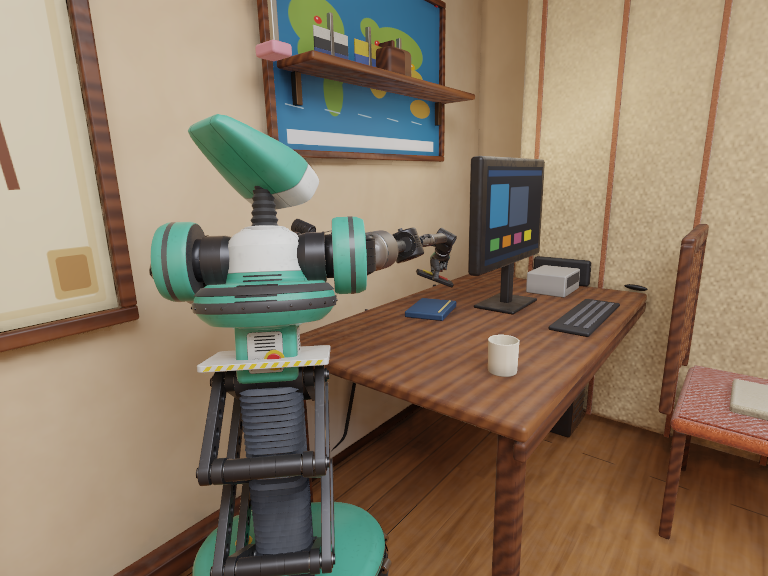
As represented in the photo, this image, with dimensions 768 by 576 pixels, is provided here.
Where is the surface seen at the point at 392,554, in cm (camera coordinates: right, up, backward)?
(3.0, -93.4, -155.7)

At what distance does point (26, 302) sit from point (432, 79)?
208.9 centimetres

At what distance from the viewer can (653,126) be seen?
1901 mm

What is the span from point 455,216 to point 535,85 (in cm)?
91.3

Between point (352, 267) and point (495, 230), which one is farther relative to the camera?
point (495, 230)

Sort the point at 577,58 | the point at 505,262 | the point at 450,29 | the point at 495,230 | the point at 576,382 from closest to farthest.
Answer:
the point at 576,382 < the point at 495,230 < the point at 505,262 < the point at 577,58 < the point at 450,29

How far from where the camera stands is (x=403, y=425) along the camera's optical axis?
7.778ft

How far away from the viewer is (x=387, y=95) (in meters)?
2.142

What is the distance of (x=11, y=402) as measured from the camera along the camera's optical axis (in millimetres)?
1187

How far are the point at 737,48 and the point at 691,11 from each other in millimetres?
231

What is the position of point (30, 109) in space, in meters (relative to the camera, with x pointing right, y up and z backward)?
(-0.884, 0.446, -1.111)

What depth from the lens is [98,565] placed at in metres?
1.418

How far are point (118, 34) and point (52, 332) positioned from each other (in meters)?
0.855

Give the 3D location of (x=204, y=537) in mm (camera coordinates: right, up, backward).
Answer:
(-626, -870, -1549)

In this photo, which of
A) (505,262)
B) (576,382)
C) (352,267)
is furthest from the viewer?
(505,262)

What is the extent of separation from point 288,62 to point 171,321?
99.3 cm

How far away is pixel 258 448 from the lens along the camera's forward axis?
41.54 inches

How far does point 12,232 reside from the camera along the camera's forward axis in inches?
43.89

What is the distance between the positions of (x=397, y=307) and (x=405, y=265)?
626 millimetres

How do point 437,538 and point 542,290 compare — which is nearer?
point 437,538

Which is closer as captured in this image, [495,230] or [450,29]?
[495,230]

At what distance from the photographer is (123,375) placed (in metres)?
1.401

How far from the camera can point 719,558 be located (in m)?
1.509
